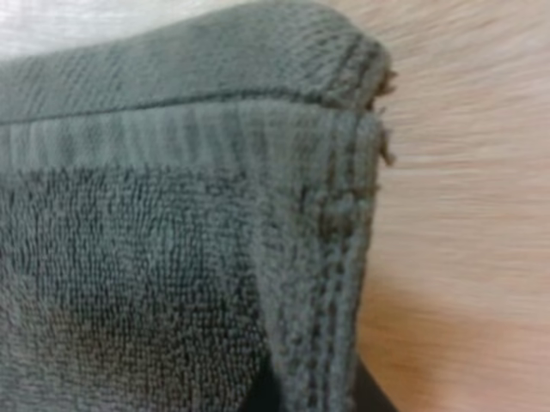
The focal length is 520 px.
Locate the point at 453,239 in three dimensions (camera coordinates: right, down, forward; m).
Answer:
(0.055, 0.008, 0.167)

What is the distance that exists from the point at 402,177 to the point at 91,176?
91mm

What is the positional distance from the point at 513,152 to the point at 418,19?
0.160 ft

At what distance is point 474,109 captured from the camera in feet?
0.51

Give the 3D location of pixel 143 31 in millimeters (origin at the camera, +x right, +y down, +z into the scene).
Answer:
(-41, -54, 156)

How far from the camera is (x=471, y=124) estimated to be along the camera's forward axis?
157mm

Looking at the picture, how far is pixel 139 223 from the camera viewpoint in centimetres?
14.3

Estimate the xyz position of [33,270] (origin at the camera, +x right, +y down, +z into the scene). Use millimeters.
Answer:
(-73, 17, 155)

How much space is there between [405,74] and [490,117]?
0.093 ft

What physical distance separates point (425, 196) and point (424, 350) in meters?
0.05

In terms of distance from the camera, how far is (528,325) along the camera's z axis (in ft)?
0.56

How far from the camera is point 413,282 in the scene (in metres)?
0.17

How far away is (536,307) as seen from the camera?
0.17 metres

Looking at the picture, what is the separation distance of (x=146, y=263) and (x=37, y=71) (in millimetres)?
63

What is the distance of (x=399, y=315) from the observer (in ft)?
0.57

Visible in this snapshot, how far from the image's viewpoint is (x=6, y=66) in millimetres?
155

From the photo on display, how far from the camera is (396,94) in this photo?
0.516ft
